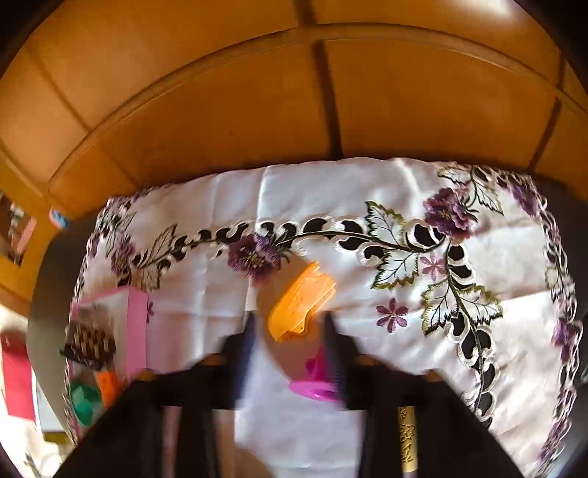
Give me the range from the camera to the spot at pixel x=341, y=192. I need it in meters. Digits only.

0.235

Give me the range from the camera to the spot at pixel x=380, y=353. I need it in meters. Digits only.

0.163

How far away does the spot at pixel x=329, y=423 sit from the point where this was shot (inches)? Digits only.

5.8

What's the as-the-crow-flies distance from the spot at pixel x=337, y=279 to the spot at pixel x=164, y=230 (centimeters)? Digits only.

23.7

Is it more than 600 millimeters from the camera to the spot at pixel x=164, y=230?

No

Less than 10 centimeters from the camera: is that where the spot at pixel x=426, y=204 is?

No

